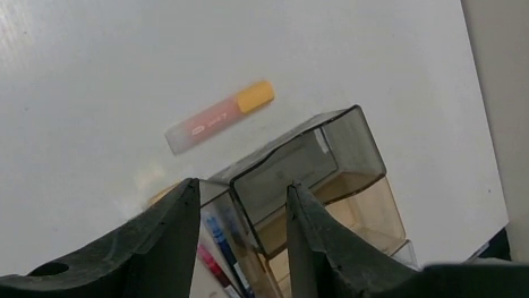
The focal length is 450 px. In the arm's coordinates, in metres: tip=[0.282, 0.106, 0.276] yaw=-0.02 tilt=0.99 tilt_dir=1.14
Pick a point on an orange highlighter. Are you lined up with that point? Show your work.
Orange highlighter: pixel (199, 127)
Where the gripper would land if lowered vertically: (93, 155)
Offset right in the picture ~ 0.092 m
Offset up in the picture ~ 0.024 m
Picture right, in the arm's axes = (cos(yaw), sin(yaw)) = (cos(-0.02), sin(-0.02)) = (1.000, -0.020)
Picture up, in the arm's axes = (-sin(yaw), cos(yaw)) = (0.020, 1.000)
Move = offset right * picture right + offset up * picture up = 0.092 * (1.000, -0.020) + 0.024 * (0.020, 1.000) = (0.092, 0.022) m
Target = tip + move = (0.282, 0.106) + (0.092, 0.022) = (0.374, 0.128) m
Distance to move = sqrt(0.092**2 + 0.022**2) = 0.095 m
Lined up (within 0.02 m)? 0.095 >= 0.02, so no
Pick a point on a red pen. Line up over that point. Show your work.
Red pen: pixel (210, 261)
Where the gripper would land if lowered vertically: (93, 155)
Offset right in the picture ~ 0.106 m
Offset up in the picture ~ -0.103 m
Picture right, in the arm's axes = (cos(yaw), sin(yaw)) = (cos(-0.02), sin(-0.02)) = (1.000, -0.020)
Picture up, in the arm's axes = (-sin(yaw), cos(yaw)) = (0.020, 1.000)
Move = offset right * picture right + offset up * picture up = 0.106 * (1.000, -0.020) + (-0.103) * (0.020, 1.000) = (0.104, -0.105) m
Target = tip + move = (0.282, 0.106) + (0.104, -0.105) = (0.386, 0.001) m
Distance to move = sqrt(0.104**2 + (-0.105)**2) = 0.148 m
Lined up before moving (within 0.02 m)? 0.148 >= 0.02, so no
